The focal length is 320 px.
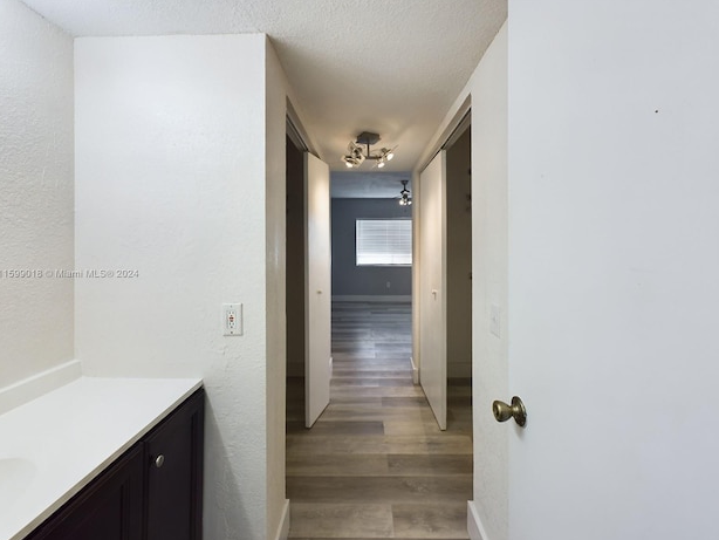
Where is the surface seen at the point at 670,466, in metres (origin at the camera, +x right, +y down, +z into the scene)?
(0.38, 0.24, 0.39)

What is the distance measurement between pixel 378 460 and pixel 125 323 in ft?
5.53

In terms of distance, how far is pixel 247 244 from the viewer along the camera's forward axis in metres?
1.27

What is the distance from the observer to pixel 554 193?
62cm

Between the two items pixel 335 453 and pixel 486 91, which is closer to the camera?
pixel 486 91

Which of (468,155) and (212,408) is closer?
(212,408)

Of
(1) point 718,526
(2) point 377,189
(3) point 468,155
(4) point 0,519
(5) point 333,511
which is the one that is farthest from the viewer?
(2) point 377,189

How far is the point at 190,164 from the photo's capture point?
4.18 feet

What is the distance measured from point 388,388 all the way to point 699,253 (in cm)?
316

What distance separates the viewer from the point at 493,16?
1181mm

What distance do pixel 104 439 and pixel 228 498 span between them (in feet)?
2.04

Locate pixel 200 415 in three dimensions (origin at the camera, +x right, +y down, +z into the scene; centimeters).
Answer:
(-63, 57, 127)

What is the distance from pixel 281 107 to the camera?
1.51 metres

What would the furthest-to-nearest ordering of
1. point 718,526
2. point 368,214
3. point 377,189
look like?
point 368,214
point 377,189
point 718,526

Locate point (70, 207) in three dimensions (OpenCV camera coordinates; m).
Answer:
(-1.13, -0.24, 1.27)

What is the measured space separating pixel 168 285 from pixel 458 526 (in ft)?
5.84

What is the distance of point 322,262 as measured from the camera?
108 inches

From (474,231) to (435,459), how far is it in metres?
1.55

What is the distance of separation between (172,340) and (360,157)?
6.19ft

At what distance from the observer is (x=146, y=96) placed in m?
1.28

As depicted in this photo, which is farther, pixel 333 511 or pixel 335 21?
pixel 333 511

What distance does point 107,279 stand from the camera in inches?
50.9

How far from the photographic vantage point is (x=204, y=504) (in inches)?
50.8
